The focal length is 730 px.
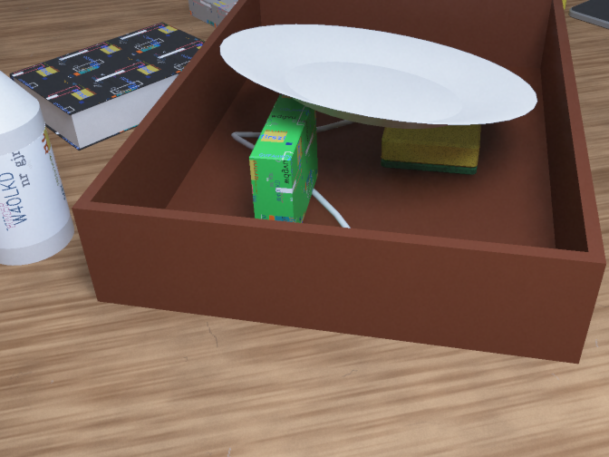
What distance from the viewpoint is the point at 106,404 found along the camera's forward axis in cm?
40.8

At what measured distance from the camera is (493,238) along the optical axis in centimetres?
51.0

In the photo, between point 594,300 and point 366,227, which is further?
point 366,227

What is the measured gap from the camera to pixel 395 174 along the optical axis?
57.9 cm

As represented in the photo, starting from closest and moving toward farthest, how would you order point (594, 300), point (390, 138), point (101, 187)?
1. point (594, 300)
2. point (101, 187)
3. point (390, 138)

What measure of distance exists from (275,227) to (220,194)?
16.6 cm

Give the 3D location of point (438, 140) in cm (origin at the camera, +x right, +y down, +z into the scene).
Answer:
(10.2, -6.8, 56.0)

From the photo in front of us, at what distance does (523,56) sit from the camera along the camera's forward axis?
72.0 cm

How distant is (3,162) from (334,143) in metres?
0.270

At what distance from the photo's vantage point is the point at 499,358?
425 millimetres

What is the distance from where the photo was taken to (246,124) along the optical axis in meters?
0.653

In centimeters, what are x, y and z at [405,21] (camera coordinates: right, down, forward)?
(10.0, -20.5, 72.4)

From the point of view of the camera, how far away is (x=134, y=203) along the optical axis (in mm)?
499

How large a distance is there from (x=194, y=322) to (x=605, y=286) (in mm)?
264

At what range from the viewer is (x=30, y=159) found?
18.66 inches

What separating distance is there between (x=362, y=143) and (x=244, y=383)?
0.271m
